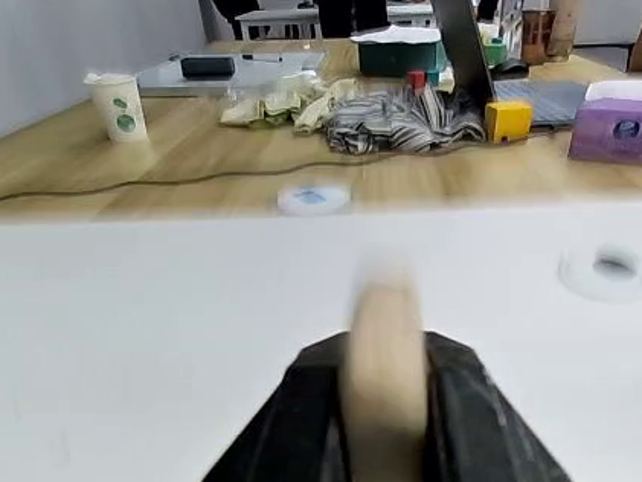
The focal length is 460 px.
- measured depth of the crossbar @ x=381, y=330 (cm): 7.6
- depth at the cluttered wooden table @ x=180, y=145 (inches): 22.6
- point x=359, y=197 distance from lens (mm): 418
